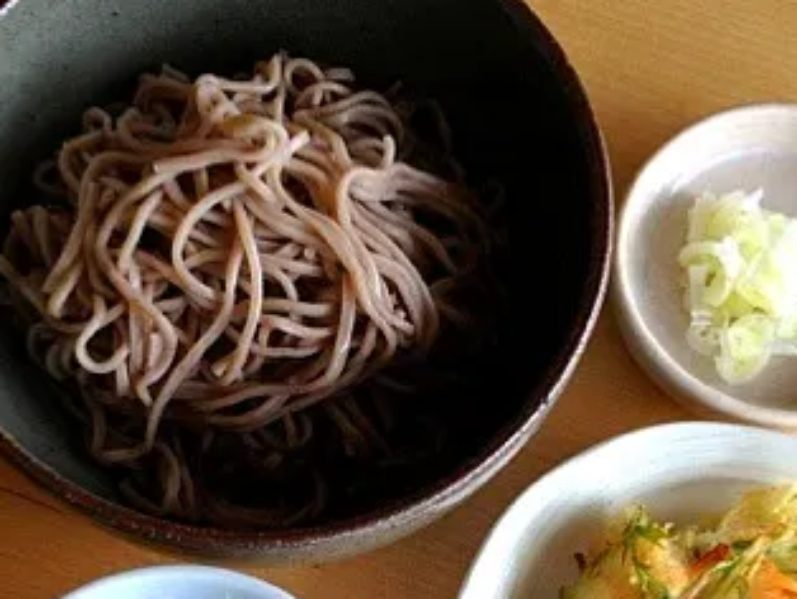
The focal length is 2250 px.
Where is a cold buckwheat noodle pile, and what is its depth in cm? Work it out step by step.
Pixel: (252, 288)
Edges: (69, 394), (455, 166)
Size in the image = √((455 - 69)² + (394 - 166)²) = 448 px
Real size ≈ 9.6 cm
Distance from the camera = focal length × real size / size in the image = 2250 × 9.6 / 448 = 48.2 cm
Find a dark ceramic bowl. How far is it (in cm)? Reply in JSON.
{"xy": [234, 26], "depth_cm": 49.3}
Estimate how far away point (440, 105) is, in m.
0.50
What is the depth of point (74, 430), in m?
0.48
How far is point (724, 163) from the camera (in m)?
0.53
